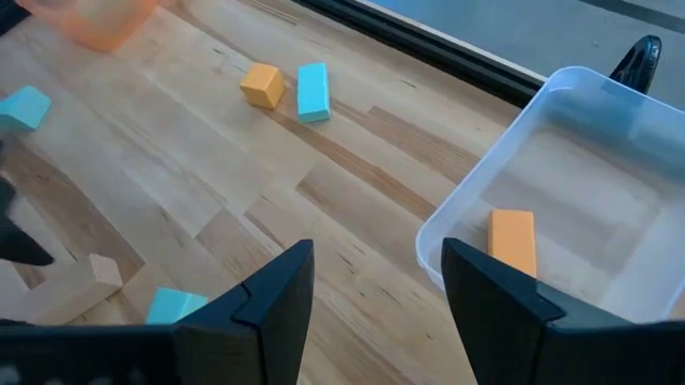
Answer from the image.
**Wider than 2 cm? I mean the pale teal block at pixel column 313, row 73.**
Yes

